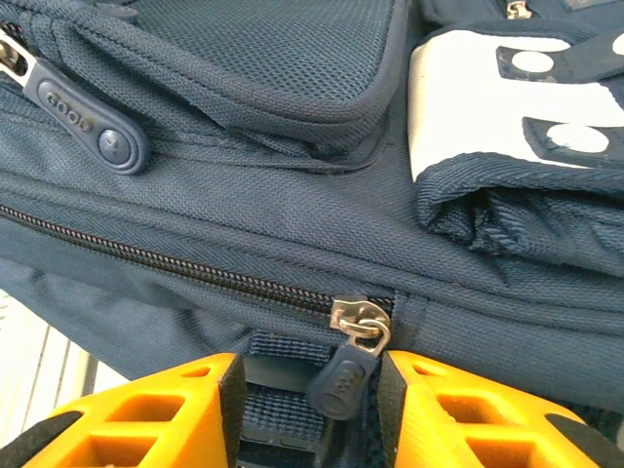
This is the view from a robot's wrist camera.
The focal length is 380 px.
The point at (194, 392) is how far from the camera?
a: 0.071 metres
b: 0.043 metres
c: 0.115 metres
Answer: a
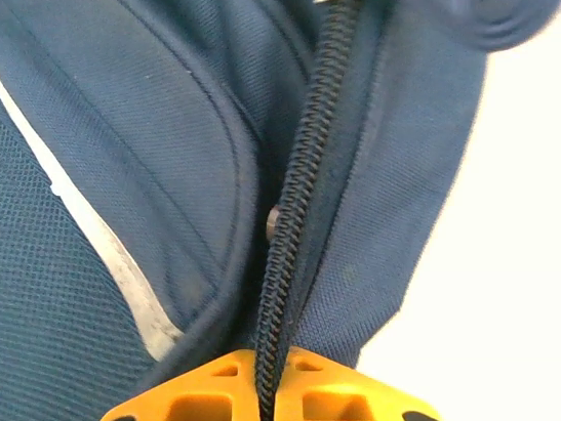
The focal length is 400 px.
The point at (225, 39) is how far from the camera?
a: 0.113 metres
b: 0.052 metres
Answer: a
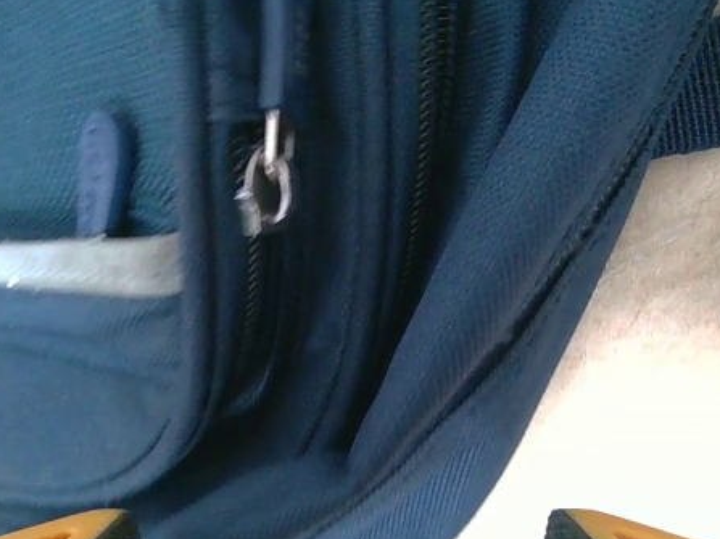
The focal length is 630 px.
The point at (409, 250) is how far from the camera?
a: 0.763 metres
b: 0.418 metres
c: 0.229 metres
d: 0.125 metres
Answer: d
